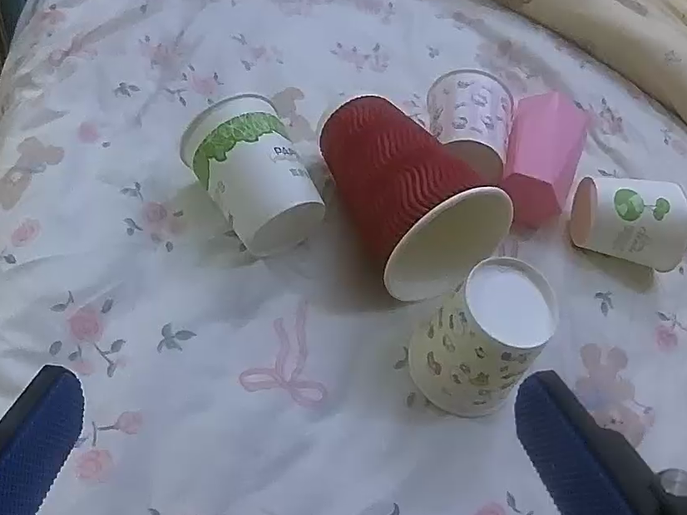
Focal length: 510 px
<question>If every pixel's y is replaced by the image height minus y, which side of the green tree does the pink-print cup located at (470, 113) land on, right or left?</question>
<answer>left</answer>
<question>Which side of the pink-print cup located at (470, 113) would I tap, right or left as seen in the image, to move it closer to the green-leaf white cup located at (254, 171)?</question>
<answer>right</answer>
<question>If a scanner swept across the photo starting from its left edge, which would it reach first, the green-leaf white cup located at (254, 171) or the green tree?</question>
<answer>the green-leaf white cup</answer>
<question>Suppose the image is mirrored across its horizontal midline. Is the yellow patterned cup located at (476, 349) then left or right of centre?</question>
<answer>right</answer>
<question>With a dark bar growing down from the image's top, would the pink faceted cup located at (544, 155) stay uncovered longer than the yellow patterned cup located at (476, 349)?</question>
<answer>no</answer>
